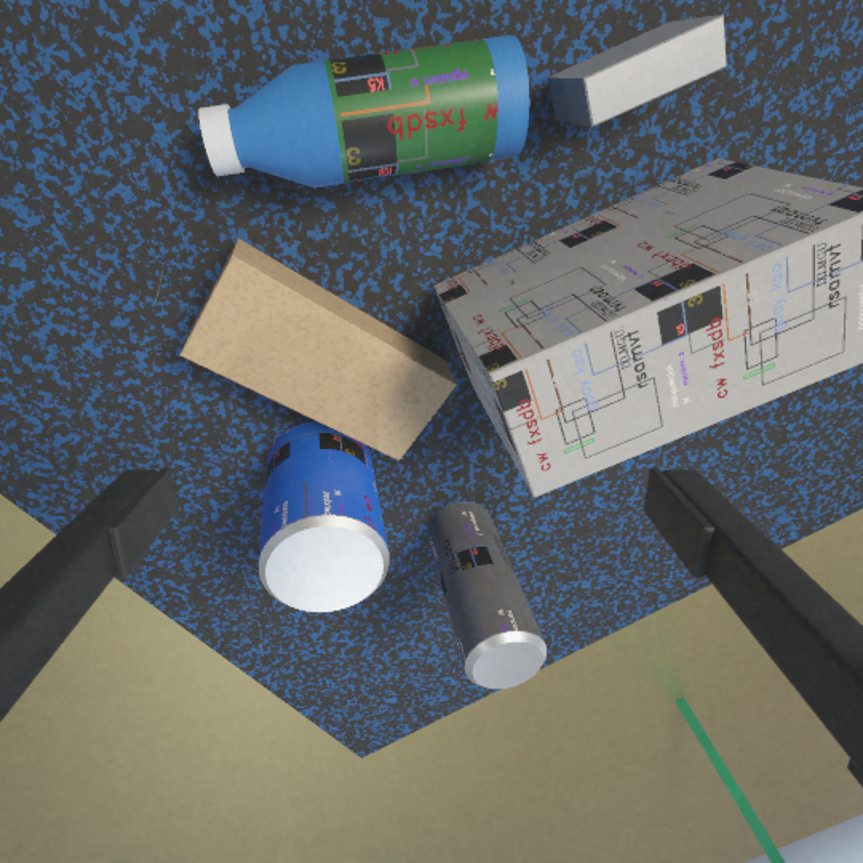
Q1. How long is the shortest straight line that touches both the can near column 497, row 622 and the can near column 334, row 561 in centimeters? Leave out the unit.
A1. 6.5

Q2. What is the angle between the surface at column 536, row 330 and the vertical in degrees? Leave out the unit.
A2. 0

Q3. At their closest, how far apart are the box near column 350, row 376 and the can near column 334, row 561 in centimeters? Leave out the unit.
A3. 1.0

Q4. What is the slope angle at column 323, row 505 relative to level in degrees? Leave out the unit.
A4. 90

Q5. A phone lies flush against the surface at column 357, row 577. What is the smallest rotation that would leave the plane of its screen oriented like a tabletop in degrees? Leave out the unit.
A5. 0

